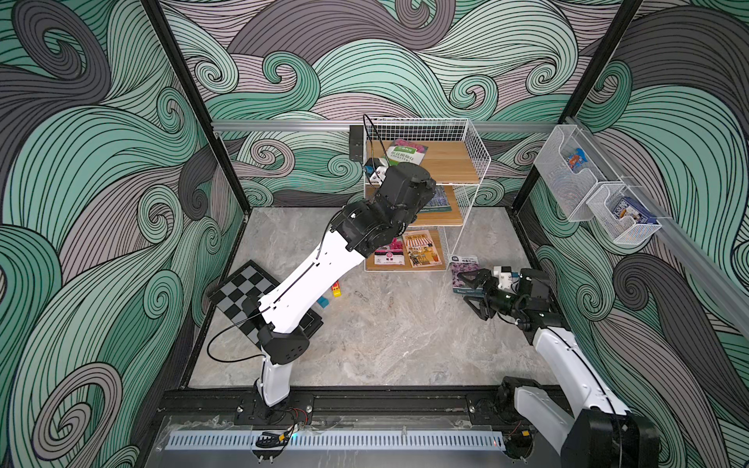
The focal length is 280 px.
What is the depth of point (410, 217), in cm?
51.0
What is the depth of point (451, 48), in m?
0.817
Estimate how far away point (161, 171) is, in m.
0.774
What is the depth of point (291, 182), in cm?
117.1
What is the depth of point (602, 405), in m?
0.421
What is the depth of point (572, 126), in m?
0.902
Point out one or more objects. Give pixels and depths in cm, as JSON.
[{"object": "blue packet in bin", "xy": [626, 207], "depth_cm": 68.1}, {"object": "black base rail", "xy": [314, 407], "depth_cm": 75.6}, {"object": "blue red item in bin", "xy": [577, 159], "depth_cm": 84.4}]
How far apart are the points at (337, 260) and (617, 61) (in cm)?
94.7
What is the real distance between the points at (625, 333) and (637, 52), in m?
0.727
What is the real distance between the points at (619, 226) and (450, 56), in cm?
63.9
